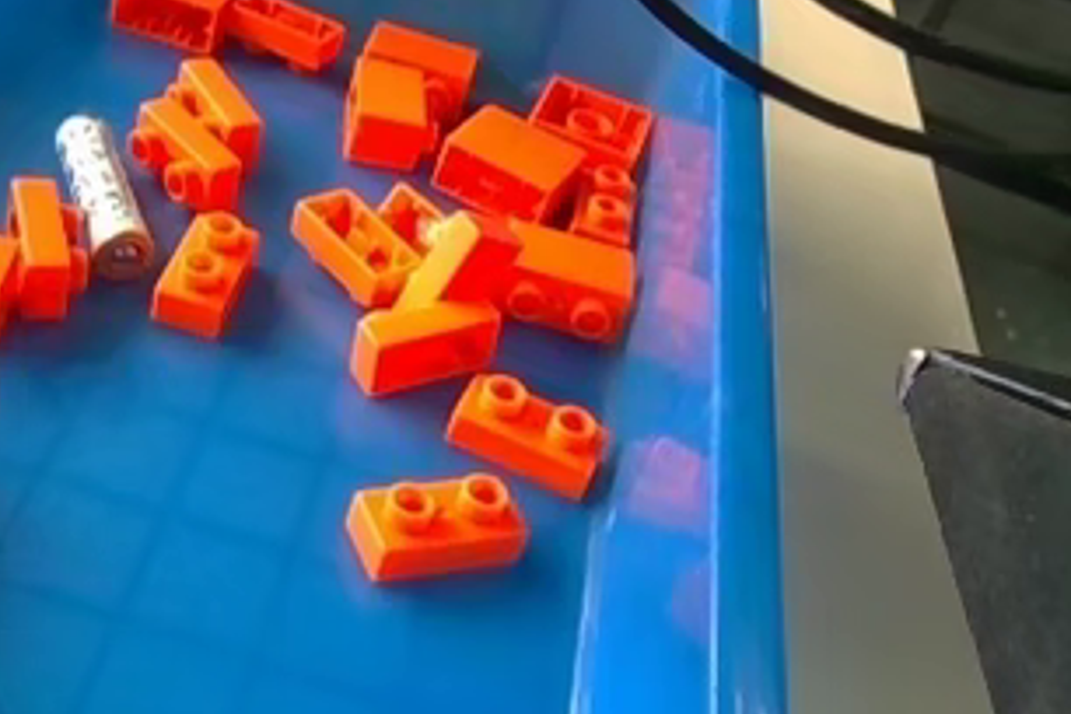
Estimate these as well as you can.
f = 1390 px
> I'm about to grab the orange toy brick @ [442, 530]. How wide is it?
1.7 cm
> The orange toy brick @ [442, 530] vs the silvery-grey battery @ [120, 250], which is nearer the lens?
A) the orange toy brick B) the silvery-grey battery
A)
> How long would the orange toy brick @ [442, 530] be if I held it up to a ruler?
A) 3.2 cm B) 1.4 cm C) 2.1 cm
A)
